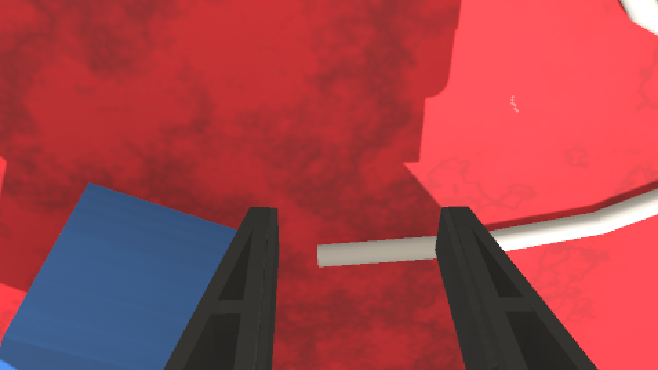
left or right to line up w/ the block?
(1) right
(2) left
(2)
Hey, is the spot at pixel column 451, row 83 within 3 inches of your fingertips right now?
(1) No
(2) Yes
(2)
